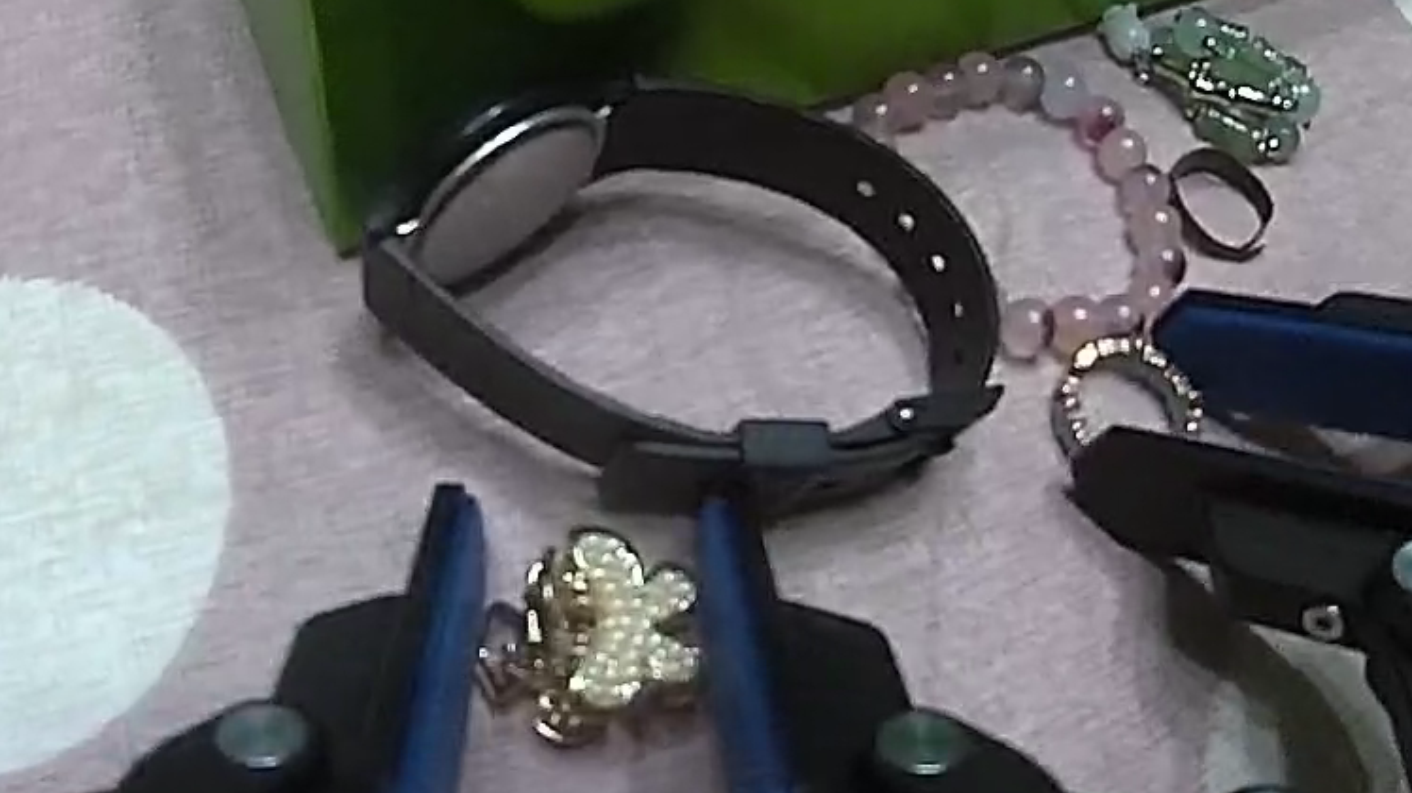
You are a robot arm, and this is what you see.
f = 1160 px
check: width of the black watch < 26 mm? Answer: no
Depth to the black watch, please. Report lengths in millimeters. Answer: 134 mm
